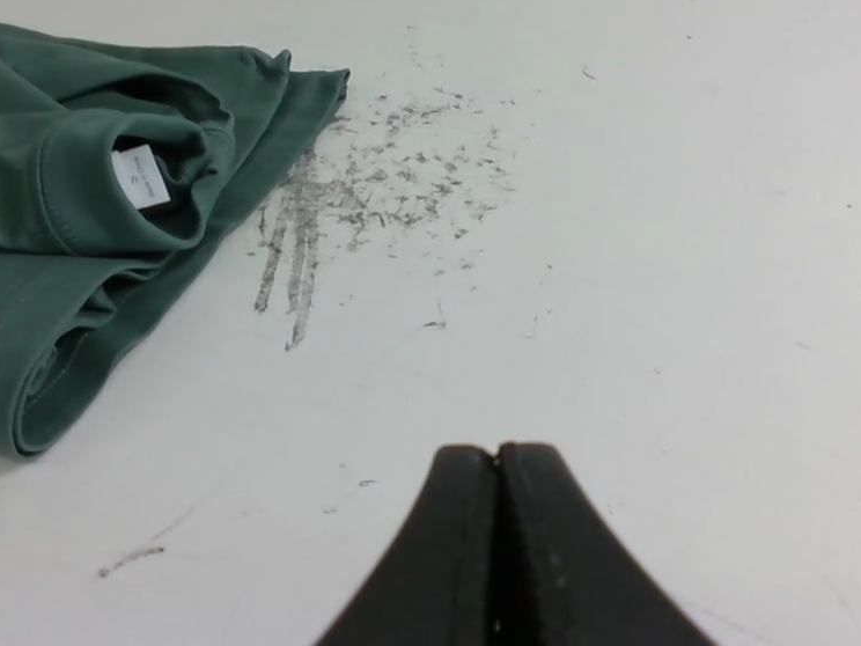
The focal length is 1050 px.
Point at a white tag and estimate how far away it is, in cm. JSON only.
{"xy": [140, 176], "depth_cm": 34.4}
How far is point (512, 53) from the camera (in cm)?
51.5
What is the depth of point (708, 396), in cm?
33.0
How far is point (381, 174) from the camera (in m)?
0.425
